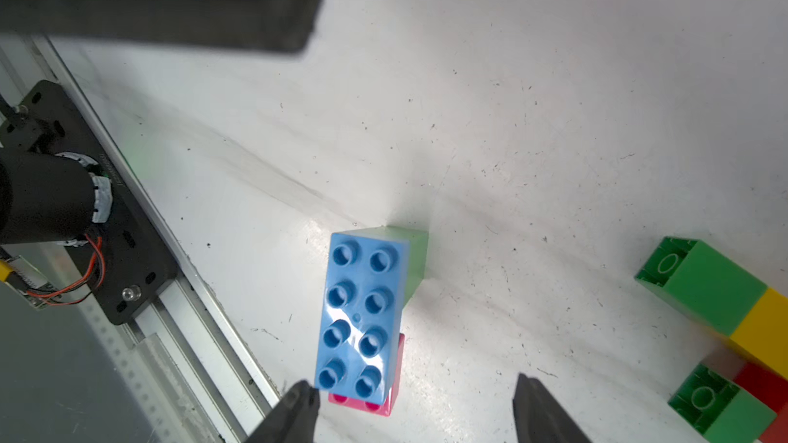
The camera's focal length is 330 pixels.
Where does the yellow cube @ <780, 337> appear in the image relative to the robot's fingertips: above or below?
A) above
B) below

A

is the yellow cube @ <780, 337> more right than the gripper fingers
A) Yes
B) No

A

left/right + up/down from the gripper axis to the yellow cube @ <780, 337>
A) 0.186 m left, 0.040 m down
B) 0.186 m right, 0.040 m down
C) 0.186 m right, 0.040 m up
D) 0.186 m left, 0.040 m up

B

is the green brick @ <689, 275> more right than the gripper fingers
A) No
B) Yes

B

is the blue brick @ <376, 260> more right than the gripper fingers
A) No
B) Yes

A

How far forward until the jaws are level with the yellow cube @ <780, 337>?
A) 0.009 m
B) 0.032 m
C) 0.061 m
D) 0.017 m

C

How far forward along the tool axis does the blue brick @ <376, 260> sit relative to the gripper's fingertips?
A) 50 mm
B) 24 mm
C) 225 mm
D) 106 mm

A

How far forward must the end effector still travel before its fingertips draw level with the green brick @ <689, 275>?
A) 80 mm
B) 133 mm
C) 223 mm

A

